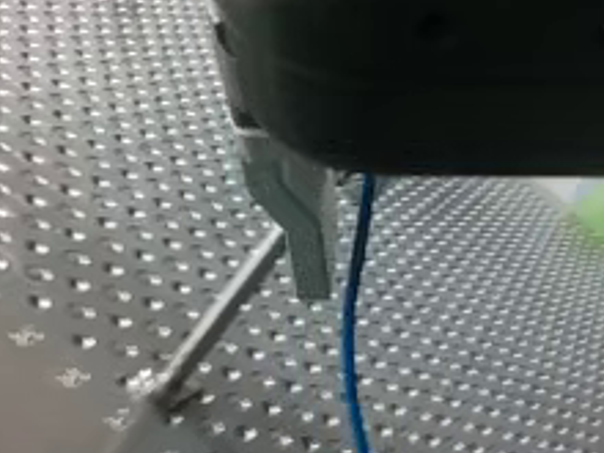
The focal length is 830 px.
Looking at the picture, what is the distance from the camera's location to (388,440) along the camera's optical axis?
34.3cm

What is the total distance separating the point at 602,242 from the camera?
2.655ft

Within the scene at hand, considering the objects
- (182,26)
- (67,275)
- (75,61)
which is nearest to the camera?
(67,275)

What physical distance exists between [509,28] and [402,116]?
0.01m

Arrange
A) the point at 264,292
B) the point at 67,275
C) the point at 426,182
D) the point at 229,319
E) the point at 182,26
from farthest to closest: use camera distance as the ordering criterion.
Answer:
the point at 426,182
the point at 182,26
the point at 264,292
the point at 67,275
the point at 229,319

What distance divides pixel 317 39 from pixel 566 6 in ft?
0.08

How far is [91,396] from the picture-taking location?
276 millimetres

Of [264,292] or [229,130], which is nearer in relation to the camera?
[264,292]

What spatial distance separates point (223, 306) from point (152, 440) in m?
0.05

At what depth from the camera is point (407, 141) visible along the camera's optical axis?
0.09 metres

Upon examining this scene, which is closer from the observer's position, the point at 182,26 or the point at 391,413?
the point at 391,413

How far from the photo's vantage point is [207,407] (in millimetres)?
299

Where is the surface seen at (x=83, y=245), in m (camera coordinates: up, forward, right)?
(-0.007, 0.333, -0.082)

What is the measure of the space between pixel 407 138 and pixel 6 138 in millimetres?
302

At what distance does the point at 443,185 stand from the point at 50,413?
1.432ft

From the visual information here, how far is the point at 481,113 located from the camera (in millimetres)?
85

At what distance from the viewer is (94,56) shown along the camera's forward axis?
465 millimetres

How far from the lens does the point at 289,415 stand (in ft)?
1.05

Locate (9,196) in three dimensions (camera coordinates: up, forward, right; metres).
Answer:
(0.011, 0.331, -0.108)

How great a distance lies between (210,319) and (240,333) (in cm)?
6.6

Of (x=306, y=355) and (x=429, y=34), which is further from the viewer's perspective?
(x=306, y=355)

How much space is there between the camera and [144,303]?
33.0 centimetres

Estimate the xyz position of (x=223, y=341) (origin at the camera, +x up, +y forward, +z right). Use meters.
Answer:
(-0.045, 0.334, -0.030)
